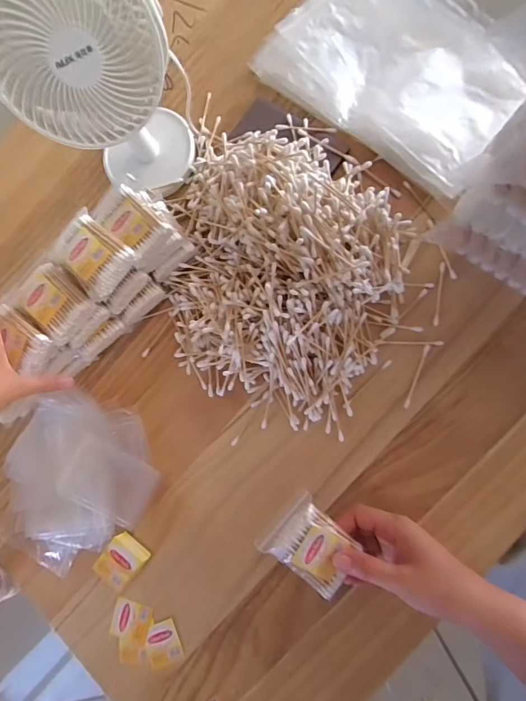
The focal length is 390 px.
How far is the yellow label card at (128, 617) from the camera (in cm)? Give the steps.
Endpoints: (112, 617), (151, 617)
Real size ≈ 4.4 cm
Apparent size = 151 - 112 = 39 px
Distance = focal length · real size / apparent size = 390 · 4.4 / 39 = 44.0 cm
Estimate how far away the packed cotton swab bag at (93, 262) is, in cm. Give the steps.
Endpoints: (63, 231), (121, 281)
Real size ≈ 7.8 cm
Apparent size = √((121 - 63)² + (281 - 231)²) = 77 px
Distance = focal length · real size / apparent size = 390 · 7.8 / 77 = 39.5 cm
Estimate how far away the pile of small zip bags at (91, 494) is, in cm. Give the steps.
Endpoints: (63, 391), (63, 576)
Real size ≈ 21.0 cm
Apparent size = 576 - 391 = 185 px
Distance = focal length · real size / apparent size = 390 · 21.0 / 185 = 44.3 cm
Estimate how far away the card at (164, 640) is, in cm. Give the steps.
Endpoints: (154, 623), (170, 666)
Real size ≈ 5.0 cm
Apparent size = √((170 - 154)² + (666 - 623)²) = 46 px
Distance = focal length · real size / apparent size = 390 · 5.0 / 46 = 42.4 cm
